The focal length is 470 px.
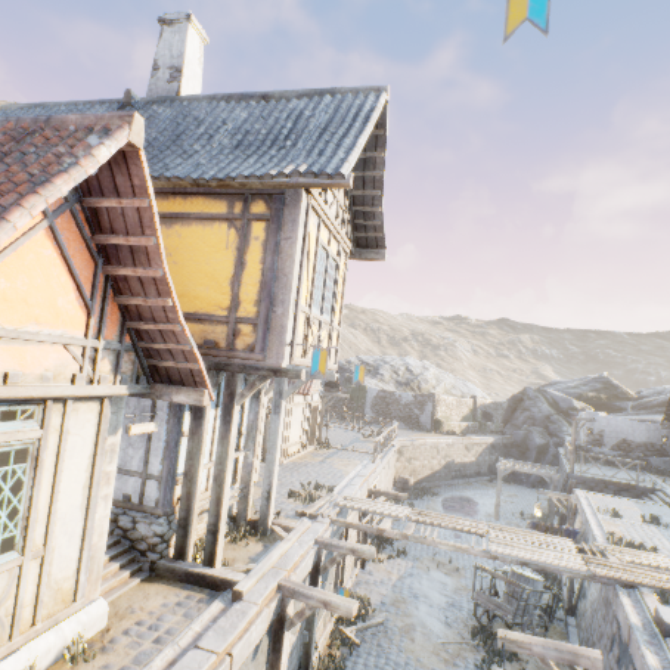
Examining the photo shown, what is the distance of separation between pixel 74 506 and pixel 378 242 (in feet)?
28.8

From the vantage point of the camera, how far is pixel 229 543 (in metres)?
10.3

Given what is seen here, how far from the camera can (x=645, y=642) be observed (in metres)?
8.00

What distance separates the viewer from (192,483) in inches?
339

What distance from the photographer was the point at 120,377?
21.0 feet

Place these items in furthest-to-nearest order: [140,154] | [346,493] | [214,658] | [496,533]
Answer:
[346,493], [496,533], [214,658], [140,154]

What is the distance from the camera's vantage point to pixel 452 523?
12794 millimetres

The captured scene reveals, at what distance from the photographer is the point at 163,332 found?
21.2ft

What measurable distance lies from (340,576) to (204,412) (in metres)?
8.02

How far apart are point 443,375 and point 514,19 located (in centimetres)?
5213

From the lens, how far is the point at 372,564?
60.4 ft

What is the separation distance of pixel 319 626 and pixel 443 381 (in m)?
40.5

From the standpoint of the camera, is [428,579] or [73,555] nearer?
[73,555]

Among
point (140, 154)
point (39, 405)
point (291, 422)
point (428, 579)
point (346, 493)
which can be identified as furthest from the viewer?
point (291, 422)

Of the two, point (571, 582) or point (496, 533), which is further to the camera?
point (571, 582)

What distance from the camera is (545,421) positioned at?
1594 inches

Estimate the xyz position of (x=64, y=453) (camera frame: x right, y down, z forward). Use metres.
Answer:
(-3.38, 1.47, 5.79)

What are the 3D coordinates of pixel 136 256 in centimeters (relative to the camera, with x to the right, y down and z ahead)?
(-246, -98, 577)

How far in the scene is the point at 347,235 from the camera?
37.0 feet

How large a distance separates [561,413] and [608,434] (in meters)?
9.86

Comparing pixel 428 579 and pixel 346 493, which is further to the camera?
pixel 428 579

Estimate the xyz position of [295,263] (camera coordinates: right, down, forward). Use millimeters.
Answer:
(-672, -1222, 8004)

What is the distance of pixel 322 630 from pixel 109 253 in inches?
452
